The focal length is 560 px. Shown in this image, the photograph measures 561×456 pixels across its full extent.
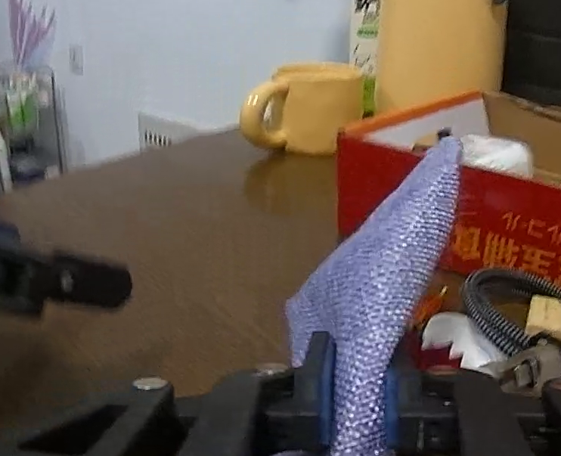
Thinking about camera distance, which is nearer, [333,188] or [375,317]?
[375,317]

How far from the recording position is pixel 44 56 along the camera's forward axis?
177.4cm

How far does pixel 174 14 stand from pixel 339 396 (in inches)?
48.92

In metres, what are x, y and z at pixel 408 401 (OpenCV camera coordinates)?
(0.022, 0.031, 0.095)

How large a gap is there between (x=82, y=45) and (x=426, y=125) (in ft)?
4.648

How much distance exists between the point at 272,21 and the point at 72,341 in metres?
0.863

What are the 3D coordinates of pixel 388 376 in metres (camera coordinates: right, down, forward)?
(0.020, 0.029, 0.105)

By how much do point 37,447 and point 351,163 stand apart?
295mm

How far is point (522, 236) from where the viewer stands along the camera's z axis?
0.279 meters

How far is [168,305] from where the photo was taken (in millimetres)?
298

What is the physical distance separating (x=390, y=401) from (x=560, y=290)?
208mm

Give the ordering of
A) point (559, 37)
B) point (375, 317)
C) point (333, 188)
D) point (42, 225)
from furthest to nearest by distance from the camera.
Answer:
1. point (559, 37)
2. point (333, 188)
3. point (42, 225)
4. point (375, 317)

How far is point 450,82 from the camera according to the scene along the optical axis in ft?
1.717

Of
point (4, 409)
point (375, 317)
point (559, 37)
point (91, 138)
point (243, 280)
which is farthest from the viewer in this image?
point (91, 138)

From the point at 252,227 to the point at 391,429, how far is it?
0.989 ft

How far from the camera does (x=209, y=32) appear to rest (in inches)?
44.66

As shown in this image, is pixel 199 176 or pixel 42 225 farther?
pixel 199 176

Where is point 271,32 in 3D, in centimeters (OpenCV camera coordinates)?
(-2.2, -36.5, 101.2)

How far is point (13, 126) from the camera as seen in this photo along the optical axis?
1628 mm

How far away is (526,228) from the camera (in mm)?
276

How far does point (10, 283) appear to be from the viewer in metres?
0.156

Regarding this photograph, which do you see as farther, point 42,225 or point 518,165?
point 42,225

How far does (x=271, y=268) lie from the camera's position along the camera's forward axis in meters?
0.336
